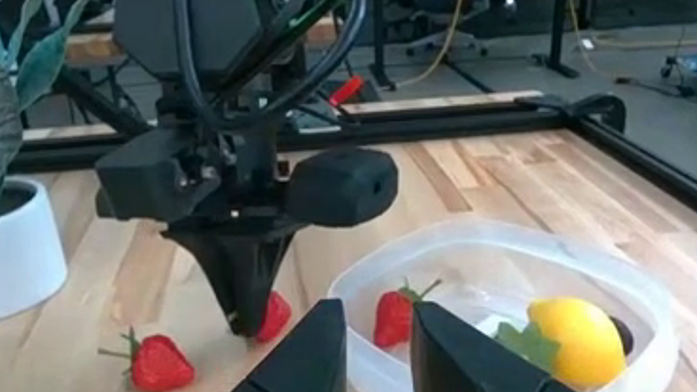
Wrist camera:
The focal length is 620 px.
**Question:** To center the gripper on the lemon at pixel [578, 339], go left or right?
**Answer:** right

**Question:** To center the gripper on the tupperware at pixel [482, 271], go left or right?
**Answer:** right

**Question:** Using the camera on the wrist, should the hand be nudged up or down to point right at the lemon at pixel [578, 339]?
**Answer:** down

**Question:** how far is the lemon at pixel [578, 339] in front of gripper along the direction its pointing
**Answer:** 180 mm

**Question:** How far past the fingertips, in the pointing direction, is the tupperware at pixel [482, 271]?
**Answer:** 295 mm

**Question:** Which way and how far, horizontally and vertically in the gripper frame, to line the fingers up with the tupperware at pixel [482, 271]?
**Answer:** 91 mm right / 127 mm down

